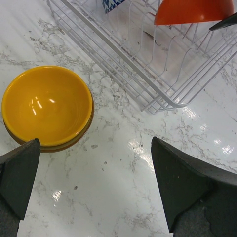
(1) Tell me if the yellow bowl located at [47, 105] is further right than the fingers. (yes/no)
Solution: no
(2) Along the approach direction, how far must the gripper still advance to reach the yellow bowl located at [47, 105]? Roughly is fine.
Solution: around 109 mm
